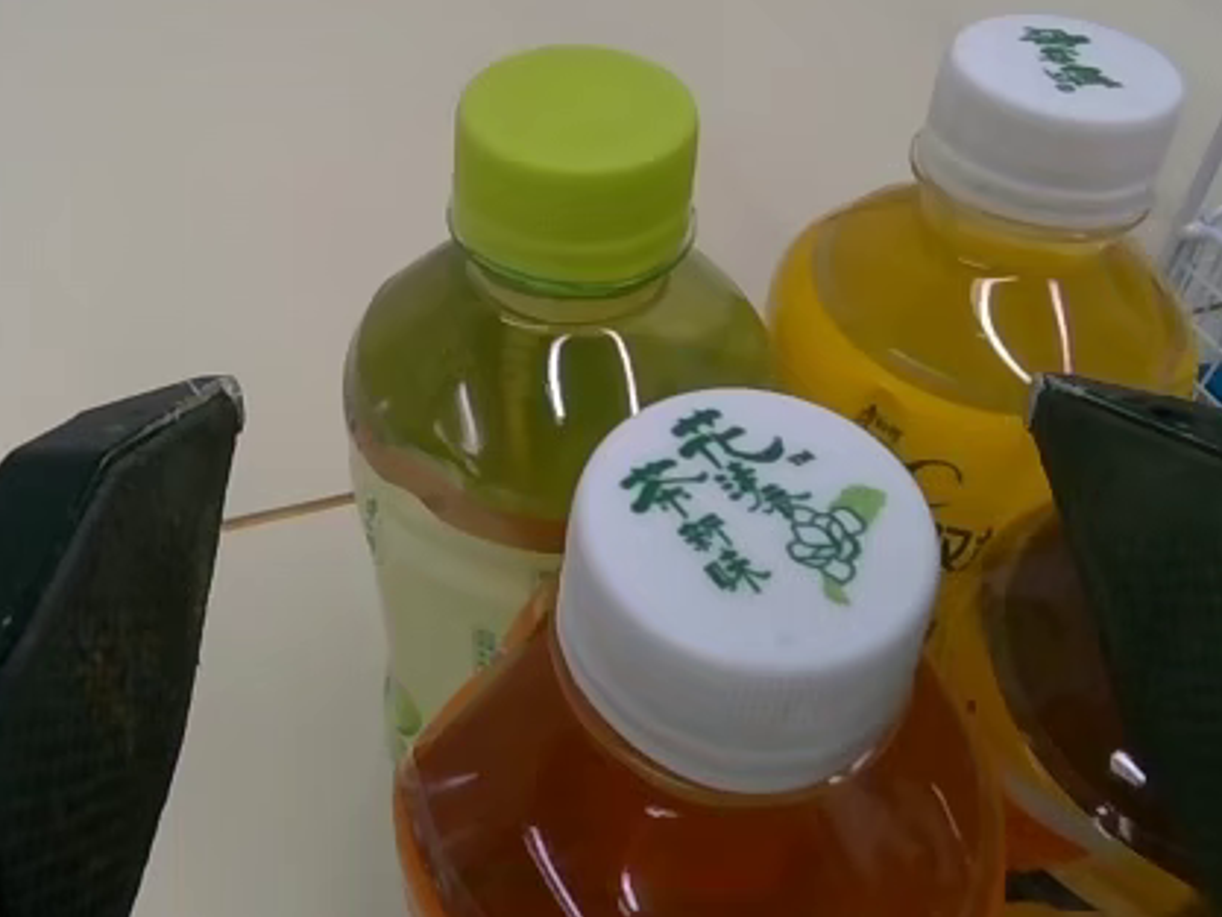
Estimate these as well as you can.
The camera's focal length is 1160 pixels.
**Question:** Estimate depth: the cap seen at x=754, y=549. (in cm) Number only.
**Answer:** 8.4

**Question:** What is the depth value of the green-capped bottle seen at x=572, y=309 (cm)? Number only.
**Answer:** 13.7

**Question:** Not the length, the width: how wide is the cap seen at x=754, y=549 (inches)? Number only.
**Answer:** 1.0

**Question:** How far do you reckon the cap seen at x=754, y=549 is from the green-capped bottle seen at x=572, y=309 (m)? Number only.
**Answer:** 0.058

